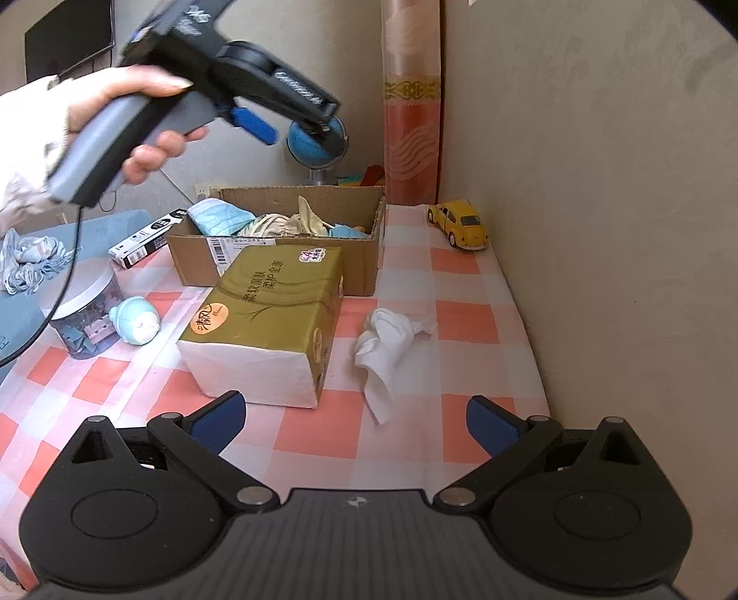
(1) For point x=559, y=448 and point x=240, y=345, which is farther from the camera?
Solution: point x=240, y=345
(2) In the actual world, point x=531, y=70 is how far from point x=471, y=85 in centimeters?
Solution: 28.1
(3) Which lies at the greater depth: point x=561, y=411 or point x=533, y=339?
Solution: point x=533, y=339
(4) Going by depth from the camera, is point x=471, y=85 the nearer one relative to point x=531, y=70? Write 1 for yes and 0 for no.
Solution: 0
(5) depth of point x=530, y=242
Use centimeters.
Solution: 29.8
